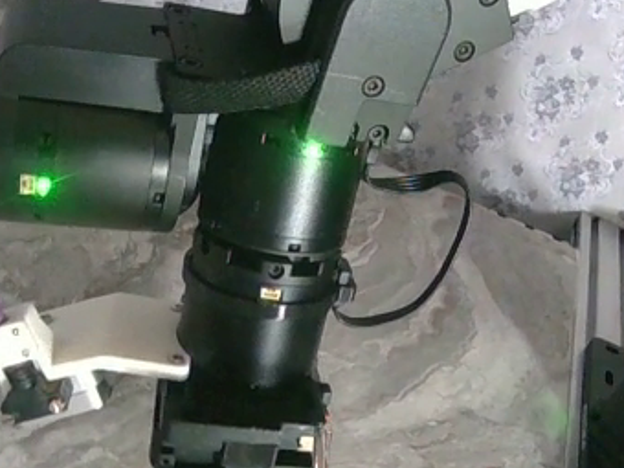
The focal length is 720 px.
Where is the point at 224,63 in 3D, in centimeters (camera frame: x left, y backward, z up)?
(2.6, -21.6, 5.1)

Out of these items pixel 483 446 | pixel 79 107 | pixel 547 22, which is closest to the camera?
pixel 79 107

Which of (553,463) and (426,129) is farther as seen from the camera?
(426,129)

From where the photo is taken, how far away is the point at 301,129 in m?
0.21

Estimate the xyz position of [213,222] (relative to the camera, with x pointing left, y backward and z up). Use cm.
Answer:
(3.3, -24.6, 0.4)

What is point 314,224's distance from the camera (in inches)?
9.44

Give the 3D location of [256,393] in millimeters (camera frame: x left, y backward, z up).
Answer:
(21, -263, -59)

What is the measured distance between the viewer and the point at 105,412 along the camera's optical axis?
0.40 metres

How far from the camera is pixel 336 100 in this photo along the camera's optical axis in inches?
8.08

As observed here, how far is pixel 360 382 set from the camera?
46.8 cm

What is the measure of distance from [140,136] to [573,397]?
40.6 cm

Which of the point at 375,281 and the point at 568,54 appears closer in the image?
the point at 375,281

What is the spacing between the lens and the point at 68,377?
0.27m

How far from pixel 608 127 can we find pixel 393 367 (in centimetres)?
37.0

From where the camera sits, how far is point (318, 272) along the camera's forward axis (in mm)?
255

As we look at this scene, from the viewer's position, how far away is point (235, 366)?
26.0cm

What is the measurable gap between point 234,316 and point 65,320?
0.07 metres

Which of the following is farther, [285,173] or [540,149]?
[540,149]

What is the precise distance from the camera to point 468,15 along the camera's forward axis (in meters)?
0.21

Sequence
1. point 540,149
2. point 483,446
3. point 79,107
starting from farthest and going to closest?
point 540,149 > point 483,446 > point 79,107

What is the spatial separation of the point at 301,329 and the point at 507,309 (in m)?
0.35

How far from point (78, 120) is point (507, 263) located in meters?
0.48

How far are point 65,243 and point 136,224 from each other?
0.29 m
